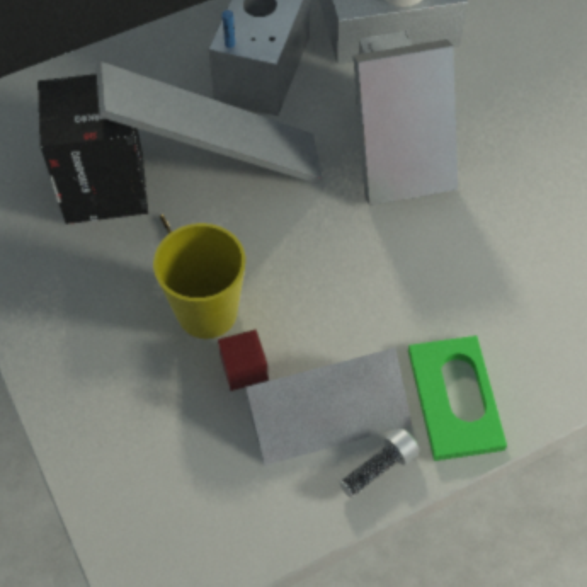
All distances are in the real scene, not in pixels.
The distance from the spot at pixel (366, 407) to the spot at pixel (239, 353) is 10.8 cm.
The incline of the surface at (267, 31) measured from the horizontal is 1°.
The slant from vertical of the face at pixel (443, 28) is 0°.
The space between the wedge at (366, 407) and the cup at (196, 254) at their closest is 6.4 cm.
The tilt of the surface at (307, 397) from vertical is 51°.
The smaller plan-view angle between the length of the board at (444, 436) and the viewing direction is 8°.
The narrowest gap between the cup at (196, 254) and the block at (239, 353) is 1.4 cm.
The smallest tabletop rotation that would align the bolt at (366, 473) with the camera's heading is 53°.
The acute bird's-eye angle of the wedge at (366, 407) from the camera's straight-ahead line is 74°.
